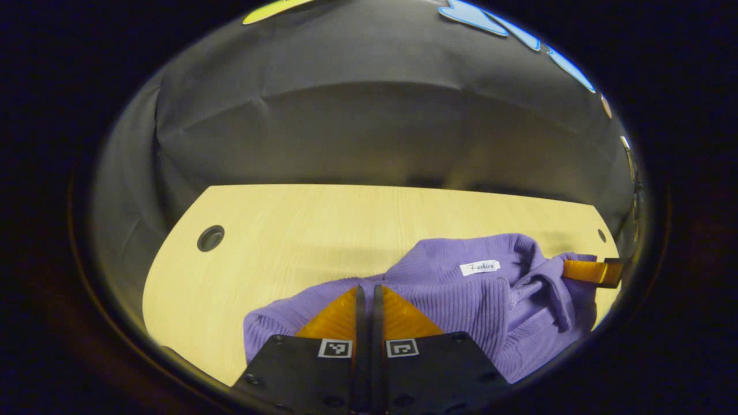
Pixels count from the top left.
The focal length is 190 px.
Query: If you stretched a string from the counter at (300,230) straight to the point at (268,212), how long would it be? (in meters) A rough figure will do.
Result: 0.07 meters
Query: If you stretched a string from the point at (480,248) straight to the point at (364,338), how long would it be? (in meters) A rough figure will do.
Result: 0.16 meters
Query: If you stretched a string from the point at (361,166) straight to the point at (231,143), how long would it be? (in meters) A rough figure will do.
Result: 0.28 meters
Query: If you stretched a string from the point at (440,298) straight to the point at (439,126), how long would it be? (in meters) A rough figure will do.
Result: 0.23 meters
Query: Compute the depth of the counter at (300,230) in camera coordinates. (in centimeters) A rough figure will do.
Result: 24 centimeters
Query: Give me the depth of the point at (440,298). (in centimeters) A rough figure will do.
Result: 12 centimeters
